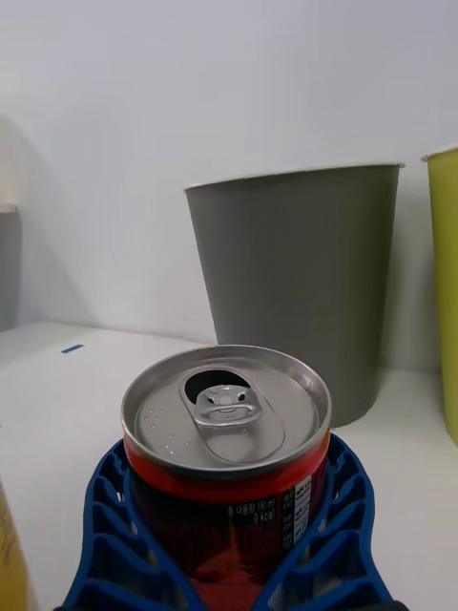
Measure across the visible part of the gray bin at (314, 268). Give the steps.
True size ≈ 16.1 cm
Opposite edges: (210, 308), (384, 292)
Size in the image = sqrt((384 - 210)^2 + (308 - 292)^2) = 175 px
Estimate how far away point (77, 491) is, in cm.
30.3
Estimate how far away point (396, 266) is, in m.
0.418
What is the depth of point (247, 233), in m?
0.293
